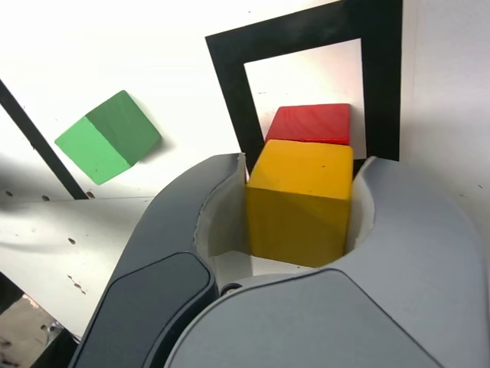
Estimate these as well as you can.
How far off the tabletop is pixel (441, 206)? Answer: It's 100 millimeters up.
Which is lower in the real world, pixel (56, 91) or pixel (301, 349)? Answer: Pixel (56, 91) is lower.
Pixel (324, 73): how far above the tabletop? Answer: It's 0 millimeters up.
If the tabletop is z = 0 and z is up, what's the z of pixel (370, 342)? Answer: Its height is 140 millimeters.
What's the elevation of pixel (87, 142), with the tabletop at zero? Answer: It's 41 millimeters up.
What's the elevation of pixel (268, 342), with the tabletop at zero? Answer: It's 144 millimeters up.
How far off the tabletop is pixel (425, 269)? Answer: Its height is 122 millimeters.
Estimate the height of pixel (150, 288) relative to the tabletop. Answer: It's 136 millimeters up.
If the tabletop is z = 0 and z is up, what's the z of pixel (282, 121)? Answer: Its height is 20 millimeters.
